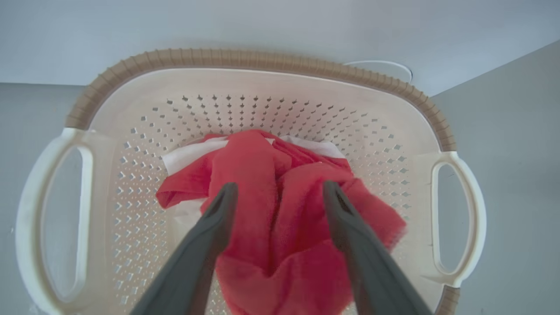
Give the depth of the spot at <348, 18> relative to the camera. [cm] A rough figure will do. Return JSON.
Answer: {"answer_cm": 13}
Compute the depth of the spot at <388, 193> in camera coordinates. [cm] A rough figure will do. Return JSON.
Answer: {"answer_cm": 22}
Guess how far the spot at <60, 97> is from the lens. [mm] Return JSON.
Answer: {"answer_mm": 259}
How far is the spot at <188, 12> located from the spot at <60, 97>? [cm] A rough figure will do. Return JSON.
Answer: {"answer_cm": 27}
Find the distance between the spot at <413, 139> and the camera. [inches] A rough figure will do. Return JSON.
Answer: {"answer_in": 7}
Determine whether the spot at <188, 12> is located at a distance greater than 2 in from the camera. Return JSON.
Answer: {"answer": true}
